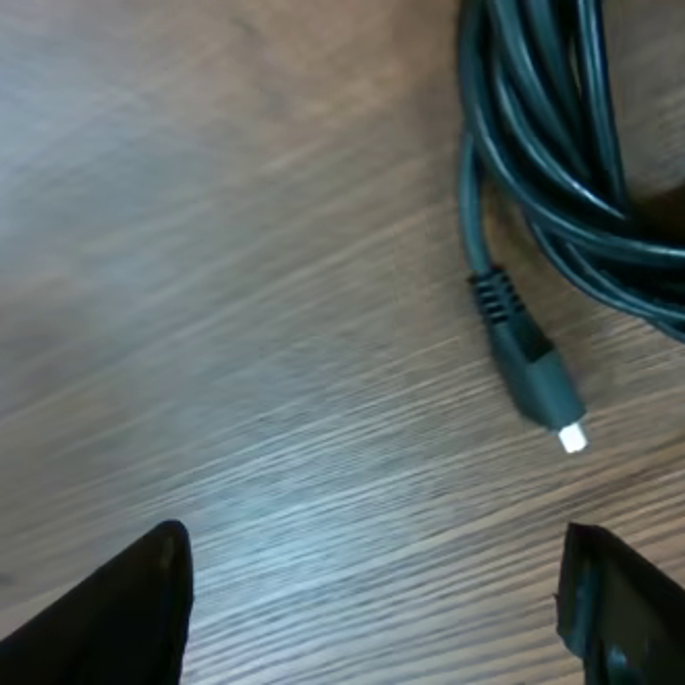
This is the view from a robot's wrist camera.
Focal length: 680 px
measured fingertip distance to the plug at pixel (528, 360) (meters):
0.078
